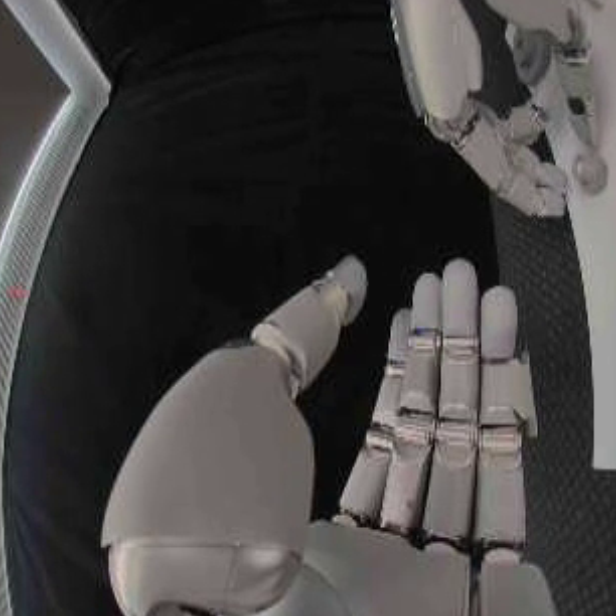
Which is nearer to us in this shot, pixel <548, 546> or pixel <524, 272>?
pixel <548, 546>
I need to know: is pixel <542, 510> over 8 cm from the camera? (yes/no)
yes
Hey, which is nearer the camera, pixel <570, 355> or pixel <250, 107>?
pixel <570, 355>
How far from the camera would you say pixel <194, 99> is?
109.4 cm
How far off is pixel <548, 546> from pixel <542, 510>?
2.6 cm
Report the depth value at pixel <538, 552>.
13.8 cm
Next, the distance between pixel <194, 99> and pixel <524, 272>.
134.7 cm
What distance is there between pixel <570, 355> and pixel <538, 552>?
13.6 cm
